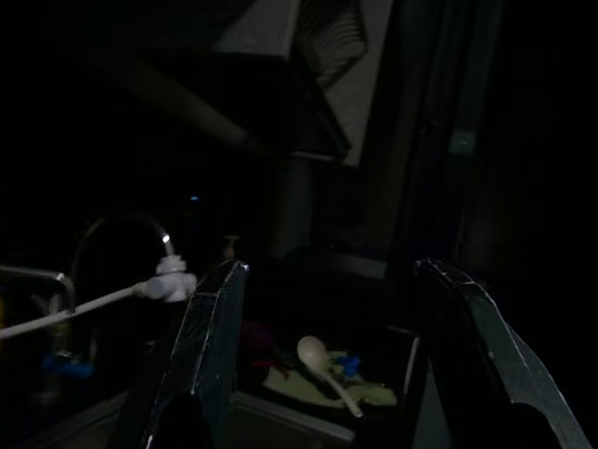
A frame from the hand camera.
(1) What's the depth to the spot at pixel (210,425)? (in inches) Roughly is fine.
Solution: approximately 3in
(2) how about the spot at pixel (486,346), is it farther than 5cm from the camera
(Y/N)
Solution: Y
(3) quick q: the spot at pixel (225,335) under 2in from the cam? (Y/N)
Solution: N
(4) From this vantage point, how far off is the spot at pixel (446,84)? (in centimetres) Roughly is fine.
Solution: approximately 104cm
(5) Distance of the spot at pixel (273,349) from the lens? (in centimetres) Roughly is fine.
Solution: approximately 91cm
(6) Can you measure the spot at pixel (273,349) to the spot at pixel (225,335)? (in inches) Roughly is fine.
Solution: approximately 34in
